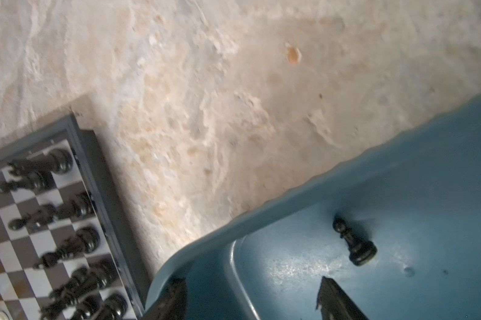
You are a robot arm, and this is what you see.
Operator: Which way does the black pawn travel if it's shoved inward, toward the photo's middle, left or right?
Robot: left
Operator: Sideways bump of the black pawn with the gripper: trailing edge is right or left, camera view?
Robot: left
